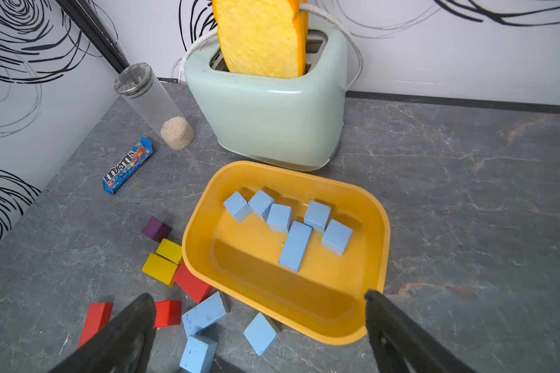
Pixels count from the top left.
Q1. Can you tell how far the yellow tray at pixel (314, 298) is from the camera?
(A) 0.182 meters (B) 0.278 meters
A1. B

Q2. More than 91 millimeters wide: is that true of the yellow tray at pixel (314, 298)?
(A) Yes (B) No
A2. A

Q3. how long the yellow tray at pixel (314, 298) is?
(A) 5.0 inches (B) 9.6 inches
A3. B

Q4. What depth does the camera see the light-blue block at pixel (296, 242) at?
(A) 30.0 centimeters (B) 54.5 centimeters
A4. A

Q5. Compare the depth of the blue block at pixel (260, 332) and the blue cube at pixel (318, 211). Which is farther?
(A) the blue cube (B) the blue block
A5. A

